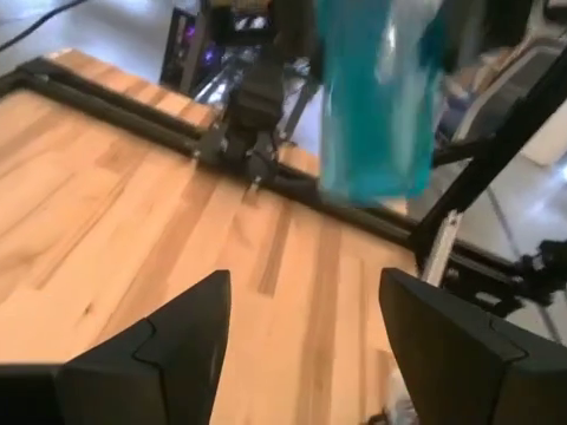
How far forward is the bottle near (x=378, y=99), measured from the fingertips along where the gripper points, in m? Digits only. 0.014
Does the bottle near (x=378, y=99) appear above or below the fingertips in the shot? above
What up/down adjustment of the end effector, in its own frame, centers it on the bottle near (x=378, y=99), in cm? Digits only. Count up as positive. +5.0
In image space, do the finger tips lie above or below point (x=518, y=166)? below
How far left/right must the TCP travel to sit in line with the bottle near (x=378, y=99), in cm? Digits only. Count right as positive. +1.8
